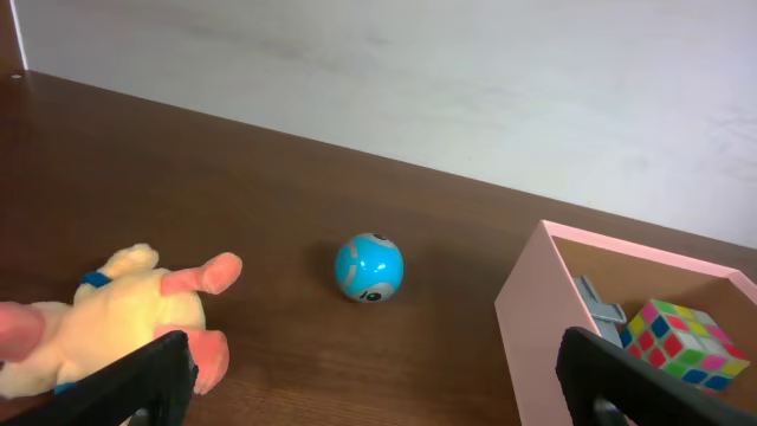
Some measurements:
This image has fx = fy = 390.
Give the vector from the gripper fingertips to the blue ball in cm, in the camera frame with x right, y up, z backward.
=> (-0.8, -0.9, -21.5)
